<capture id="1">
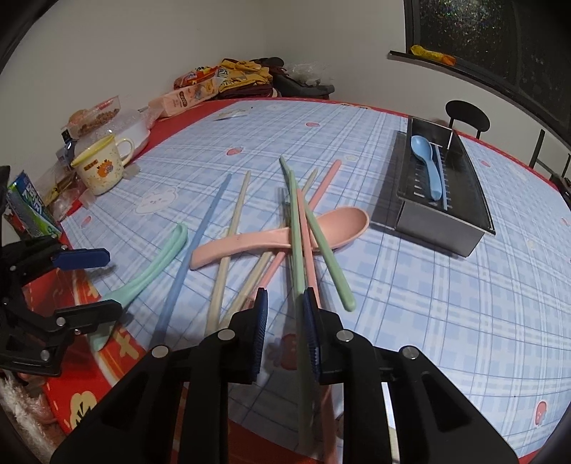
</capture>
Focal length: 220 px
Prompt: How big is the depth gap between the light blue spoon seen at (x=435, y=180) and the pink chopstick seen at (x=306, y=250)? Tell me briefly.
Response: The light blue spoon seen at (x=435, y=180) is 4.6 cm farther back.

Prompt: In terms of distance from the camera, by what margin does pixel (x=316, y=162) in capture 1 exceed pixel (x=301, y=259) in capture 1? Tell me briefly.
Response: I'd say 11.8 cm.

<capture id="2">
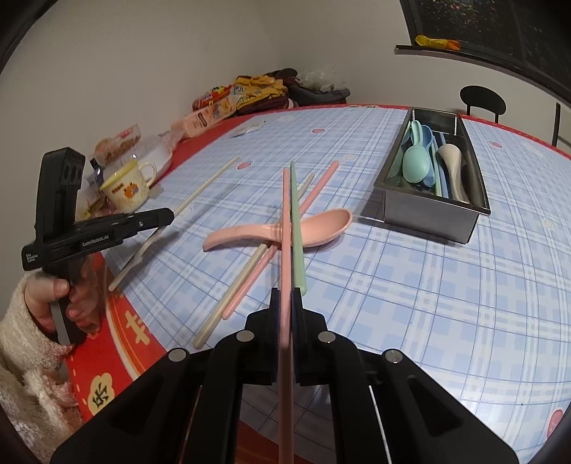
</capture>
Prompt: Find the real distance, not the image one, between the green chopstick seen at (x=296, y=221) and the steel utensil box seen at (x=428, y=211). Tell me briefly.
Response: Roughly 10.6 cm.

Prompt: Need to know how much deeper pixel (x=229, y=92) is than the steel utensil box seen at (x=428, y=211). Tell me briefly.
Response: Just about 60.2 cm.

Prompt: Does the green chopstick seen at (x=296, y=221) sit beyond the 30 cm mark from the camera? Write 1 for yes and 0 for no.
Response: 0

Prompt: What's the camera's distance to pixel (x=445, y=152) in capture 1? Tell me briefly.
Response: Somewhere near 28.6 cm.

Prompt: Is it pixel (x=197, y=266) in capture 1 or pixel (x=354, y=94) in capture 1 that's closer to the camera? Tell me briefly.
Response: Pixel (x=197, y=266) in capture 1, I think.

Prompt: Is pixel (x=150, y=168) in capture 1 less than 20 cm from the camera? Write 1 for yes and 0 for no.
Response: 0

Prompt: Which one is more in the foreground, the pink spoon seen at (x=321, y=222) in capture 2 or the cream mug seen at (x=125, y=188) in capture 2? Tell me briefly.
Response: The pink spoon is closer to the camera.

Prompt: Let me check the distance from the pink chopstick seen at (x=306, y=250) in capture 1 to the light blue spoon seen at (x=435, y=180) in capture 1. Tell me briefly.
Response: About 17.9 cm, straight-line.

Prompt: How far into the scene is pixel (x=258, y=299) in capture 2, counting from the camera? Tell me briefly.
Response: Around 16.1 cm.

